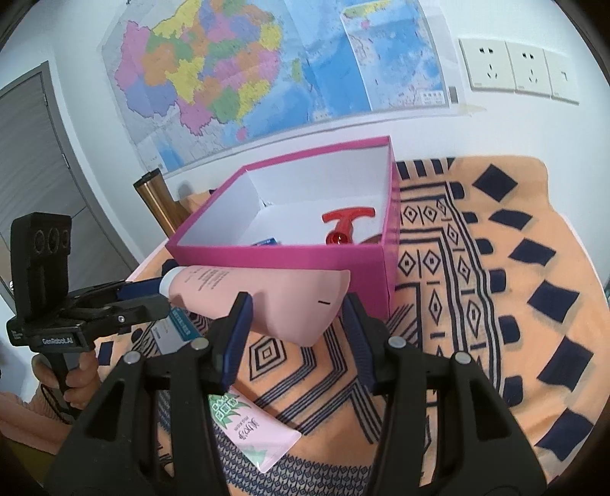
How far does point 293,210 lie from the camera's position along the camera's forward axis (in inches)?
17.69

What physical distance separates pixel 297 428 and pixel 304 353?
0.082 metres

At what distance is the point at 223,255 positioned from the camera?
241mm

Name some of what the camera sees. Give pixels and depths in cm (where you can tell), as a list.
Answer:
- gold cylinder (156, 202): 51.1 cm
- orange patterned cloth (496, 290)

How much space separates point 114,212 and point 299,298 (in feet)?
5.079

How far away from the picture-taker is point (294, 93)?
1.179ft

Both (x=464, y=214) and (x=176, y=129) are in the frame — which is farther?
(x=176, y=129)

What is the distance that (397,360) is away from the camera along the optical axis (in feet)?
0.217

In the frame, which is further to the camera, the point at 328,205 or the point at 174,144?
the point at 174,144

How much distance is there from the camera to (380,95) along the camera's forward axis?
304mm

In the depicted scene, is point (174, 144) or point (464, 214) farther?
point (174, 144)

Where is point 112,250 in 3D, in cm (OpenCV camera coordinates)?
(-116.5, 6.7, 115.8)

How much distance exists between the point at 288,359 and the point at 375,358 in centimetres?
17.6

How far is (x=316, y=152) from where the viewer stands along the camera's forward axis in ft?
1.230

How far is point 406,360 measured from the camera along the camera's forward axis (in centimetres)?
6.4

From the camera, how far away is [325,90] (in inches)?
13.23

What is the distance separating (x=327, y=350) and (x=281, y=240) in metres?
0.211

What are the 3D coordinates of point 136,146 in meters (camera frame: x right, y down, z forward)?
(-0.566, -0.331, 0.645)
